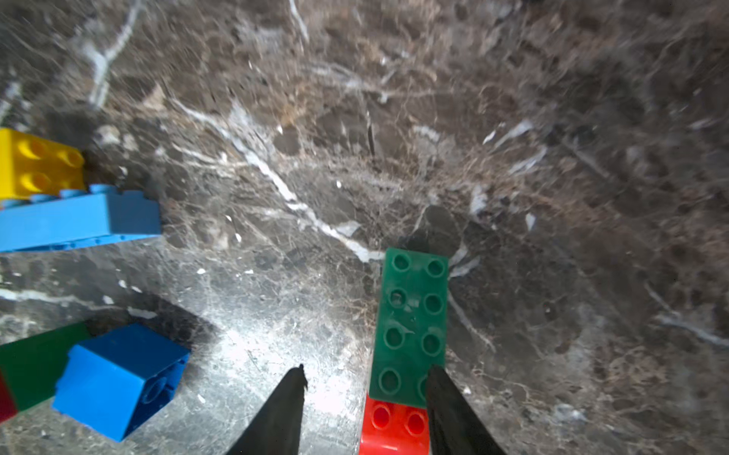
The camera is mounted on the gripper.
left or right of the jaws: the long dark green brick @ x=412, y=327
The long dark green brick @ x=412, y=327? right.
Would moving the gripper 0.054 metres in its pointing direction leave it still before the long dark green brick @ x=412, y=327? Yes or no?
no
